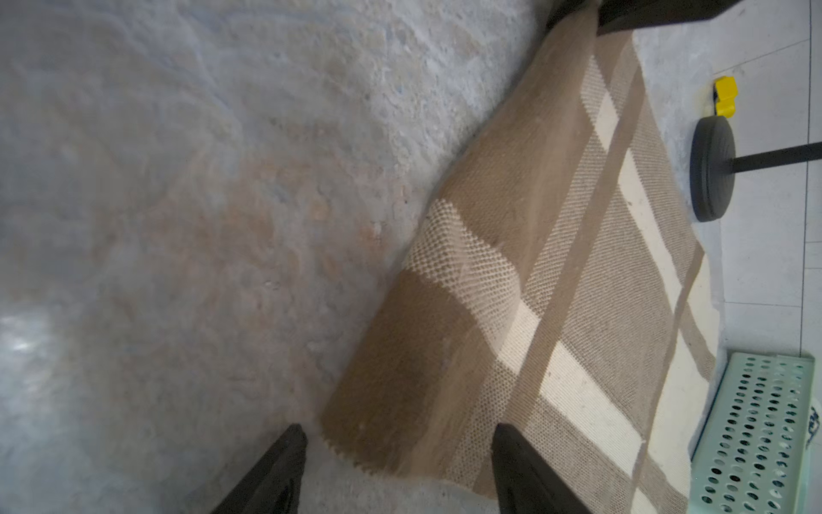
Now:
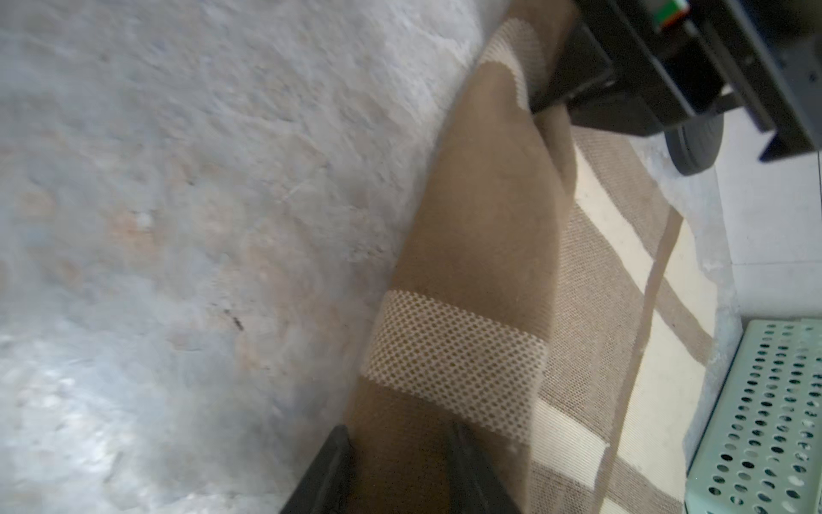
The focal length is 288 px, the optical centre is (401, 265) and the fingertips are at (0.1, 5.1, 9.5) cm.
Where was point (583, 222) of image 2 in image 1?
[643, 249]
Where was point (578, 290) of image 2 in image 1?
[635, 306]
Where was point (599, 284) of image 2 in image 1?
[648, 303]
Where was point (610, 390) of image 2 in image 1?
[647, 395]
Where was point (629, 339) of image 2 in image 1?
[662, 352]
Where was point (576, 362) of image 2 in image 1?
[629, 367]
